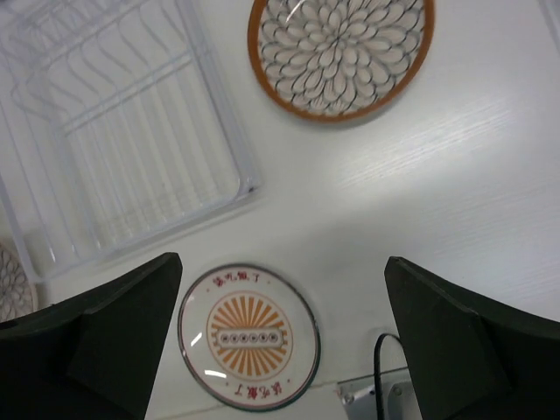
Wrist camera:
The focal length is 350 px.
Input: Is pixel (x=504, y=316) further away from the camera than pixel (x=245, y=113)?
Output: no
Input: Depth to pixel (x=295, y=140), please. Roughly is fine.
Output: approximately 426 mm
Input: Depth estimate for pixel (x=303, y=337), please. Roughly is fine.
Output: approximately 438 mm
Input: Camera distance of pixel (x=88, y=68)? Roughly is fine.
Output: approximately 501 mm
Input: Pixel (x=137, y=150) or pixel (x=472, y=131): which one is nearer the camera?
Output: pixel (x=472, y=131)
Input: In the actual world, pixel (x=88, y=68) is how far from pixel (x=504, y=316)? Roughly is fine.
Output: approximately 591 mm
